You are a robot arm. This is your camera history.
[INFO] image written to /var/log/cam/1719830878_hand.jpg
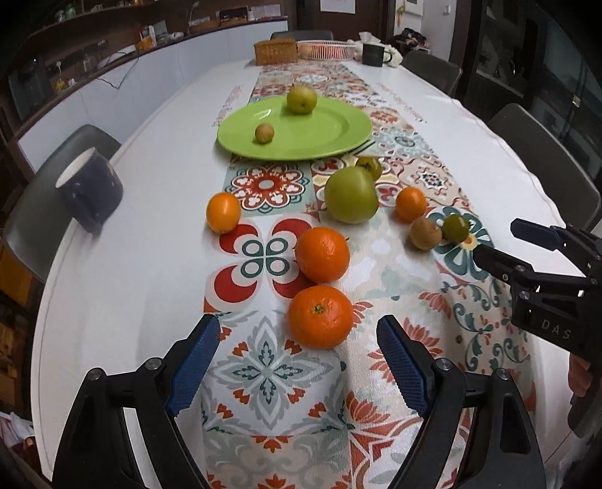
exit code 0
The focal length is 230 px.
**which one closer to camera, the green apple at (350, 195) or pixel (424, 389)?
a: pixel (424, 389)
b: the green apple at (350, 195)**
a

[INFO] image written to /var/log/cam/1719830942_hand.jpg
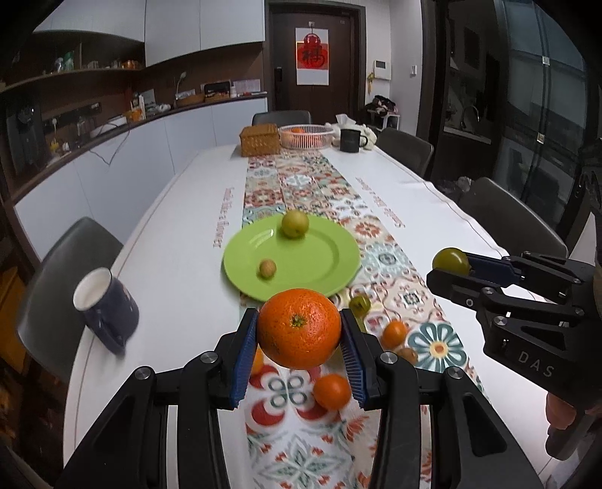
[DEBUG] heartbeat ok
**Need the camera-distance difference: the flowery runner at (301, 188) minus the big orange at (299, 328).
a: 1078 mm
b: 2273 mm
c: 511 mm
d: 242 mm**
c

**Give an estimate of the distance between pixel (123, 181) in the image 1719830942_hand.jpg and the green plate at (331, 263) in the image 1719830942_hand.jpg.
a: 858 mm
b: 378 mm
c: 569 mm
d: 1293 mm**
d

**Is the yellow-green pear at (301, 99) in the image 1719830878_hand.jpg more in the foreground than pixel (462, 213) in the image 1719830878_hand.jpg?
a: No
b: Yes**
a

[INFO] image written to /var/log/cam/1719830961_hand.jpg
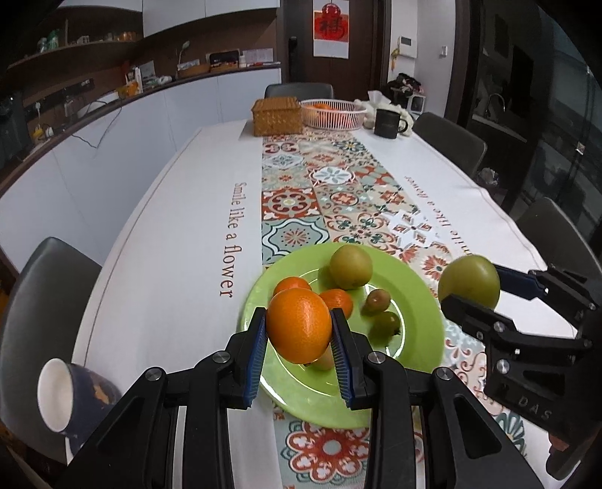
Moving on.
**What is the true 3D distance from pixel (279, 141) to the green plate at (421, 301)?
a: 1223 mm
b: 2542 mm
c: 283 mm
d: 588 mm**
d

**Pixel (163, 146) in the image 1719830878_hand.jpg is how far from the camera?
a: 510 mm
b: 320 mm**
b

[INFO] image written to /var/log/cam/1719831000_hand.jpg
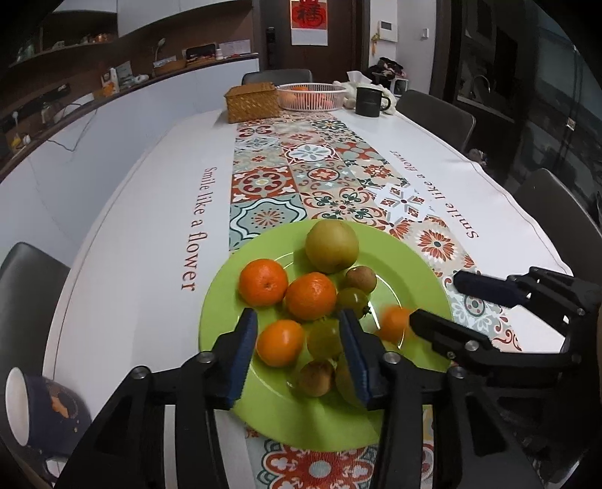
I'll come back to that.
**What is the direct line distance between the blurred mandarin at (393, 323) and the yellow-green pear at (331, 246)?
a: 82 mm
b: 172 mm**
a

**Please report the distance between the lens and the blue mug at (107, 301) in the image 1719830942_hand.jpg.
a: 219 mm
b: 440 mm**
a

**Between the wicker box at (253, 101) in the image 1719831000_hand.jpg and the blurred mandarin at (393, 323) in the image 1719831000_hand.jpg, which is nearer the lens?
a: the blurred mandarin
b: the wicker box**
a

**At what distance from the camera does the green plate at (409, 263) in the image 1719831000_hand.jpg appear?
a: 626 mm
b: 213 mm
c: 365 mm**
b

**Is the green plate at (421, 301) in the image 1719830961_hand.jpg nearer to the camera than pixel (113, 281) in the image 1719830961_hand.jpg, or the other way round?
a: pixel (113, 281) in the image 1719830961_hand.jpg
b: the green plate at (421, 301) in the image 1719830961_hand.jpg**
b

